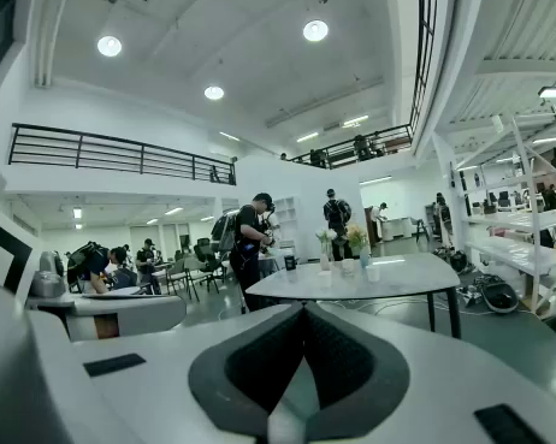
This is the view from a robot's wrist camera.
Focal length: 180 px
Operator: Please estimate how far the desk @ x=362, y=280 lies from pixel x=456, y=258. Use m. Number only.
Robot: 2.58
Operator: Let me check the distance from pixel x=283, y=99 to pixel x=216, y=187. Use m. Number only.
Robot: 3.75
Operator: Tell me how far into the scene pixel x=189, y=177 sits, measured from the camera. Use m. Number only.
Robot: 4.74
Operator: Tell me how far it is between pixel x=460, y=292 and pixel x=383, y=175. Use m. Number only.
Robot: 4.45
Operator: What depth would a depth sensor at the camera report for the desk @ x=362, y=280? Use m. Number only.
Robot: 0.86
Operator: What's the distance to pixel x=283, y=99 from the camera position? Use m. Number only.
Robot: 5.54
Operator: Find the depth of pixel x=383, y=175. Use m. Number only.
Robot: 4.95
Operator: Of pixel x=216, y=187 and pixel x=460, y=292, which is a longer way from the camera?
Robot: pixel x=216, y=187
